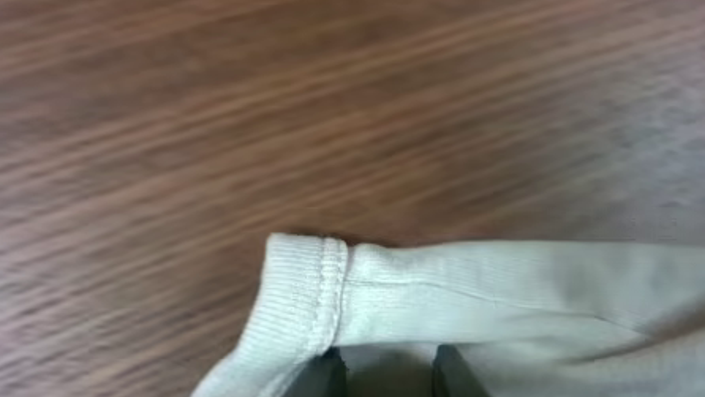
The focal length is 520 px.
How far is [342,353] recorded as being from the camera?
0.097 meters

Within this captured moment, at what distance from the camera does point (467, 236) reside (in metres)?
0.107

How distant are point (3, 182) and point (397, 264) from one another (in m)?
0.075

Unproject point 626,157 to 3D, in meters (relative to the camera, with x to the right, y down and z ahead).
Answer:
(0.063, -0.009, 0.113)

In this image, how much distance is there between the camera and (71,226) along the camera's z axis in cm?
10.0

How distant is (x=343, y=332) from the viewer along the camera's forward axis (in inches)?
3.81

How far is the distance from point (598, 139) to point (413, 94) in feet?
0.144

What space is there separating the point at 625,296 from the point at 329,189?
0.068 meters

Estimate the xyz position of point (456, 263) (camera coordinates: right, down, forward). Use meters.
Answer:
(0.021, 0.013, 0.101)

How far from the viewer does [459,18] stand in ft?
0.367

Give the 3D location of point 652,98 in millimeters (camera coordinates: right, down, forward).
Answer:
(70, -23, 115)

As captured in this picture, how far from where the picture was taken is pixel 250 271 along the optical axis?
0.103 metres

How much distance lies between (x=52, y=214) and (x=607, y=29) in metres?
0.124

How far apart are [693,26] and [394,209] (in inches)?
3.45

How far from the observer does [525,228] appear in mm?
109

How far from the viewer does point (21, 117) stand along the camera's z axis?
0.333ft

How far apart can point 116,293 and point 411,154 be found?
0.208 feet

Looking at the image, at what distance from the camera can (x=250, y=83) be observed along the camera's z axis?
10.6cm
